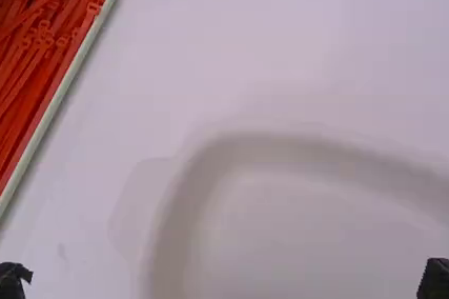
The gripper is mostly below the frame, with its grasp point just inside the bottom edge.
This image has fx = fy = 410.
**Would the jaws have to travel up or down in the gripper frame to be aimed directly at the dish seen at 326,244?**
The gripper should go down.

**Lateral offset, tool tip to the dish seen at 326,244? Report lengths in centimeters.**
Estimate: 6.2 centimeters right.

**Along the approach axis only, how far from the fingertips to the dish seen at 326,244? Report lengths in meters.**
Around 0.126 meters to go.

